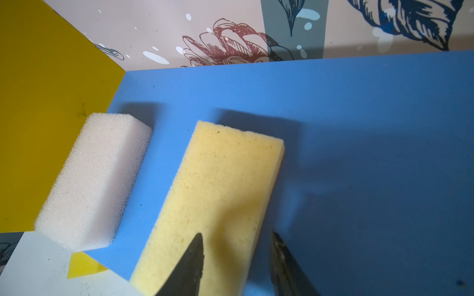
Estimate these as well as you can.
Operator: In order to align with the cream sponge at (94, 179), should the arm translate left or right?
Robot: Looks like left.
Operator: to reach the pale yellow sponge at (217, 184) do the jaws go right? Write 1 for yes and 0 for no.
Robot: 0
